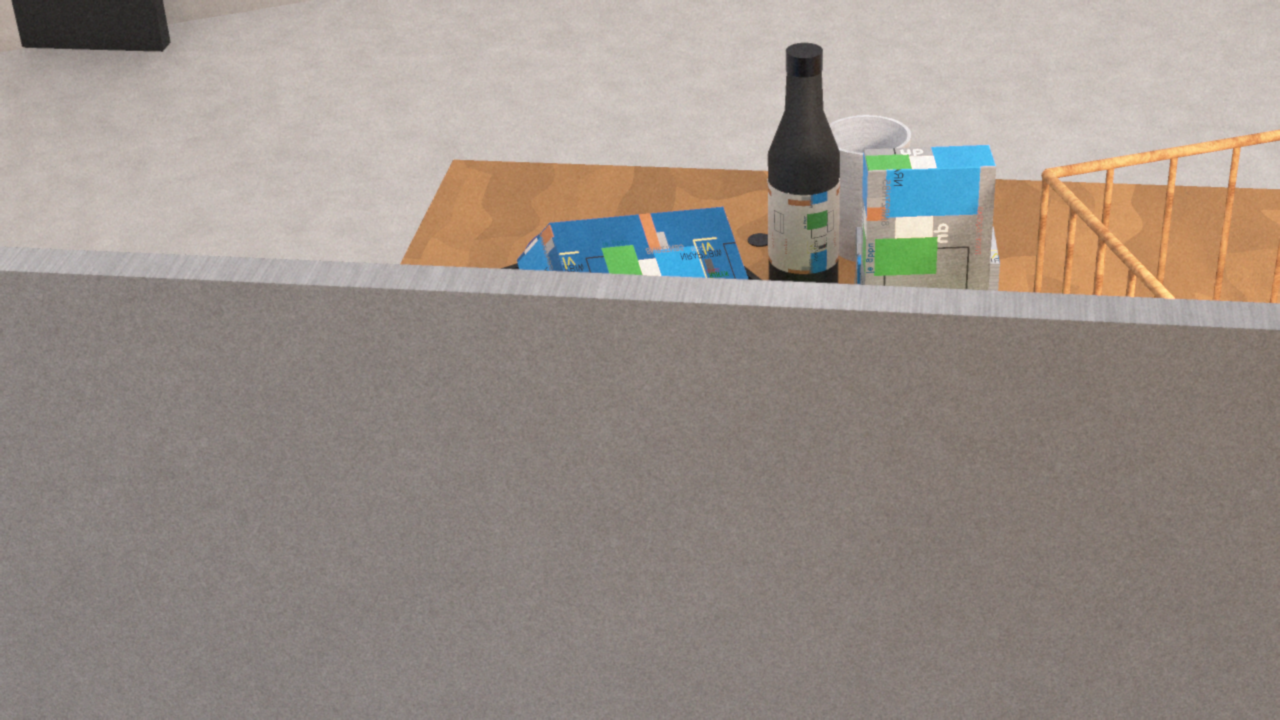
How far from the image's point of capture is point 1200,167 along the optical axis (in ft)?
12.471

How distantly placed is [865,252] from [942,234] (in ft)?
0.200

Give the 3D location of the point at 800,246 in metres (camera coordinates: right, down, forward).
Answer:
(0.134, -0.095, 1.657)

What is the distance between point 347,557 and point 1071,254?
713 mm

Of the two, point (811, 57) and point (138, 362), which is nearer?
point (138, 362)

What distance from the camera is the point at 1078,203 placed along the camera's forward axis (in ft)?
4.617

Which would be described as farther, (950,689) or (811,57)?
(811,57)

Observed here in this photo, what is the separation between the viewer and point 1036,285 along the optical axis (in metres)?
1.503

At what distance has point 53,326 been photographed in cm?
86.1

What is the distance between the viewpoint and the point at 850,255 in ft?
5.781

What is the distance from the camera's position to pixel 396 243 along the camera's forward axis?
3682 millimetres

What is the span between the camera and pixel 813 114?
5.273 ft

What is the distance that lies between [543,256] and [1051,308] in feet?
2.567

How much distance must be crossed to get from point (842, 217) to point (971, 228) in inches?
9.11

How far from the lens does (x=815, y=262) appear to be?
1666 millimetres

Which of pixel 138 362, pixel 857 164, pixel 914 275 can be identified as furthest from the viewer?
pixel 857 164

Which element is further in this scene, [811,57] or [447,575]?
[811,57]

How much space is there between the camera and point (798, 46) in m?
1.599

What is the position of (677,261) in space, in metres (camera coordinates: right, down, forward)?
(0.030, -0.078, 1.558)

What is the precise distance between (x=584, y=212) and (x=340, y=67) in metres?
2.616

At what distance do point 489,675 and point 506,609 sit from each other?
4.3 centimetres

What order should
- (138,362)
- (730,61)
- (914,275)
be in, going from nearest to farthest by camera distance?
(138,362), (914,275), (730,61)

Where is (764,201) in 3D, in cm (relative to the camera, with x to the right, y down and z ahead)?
(11.7, -14.9, 186.5)
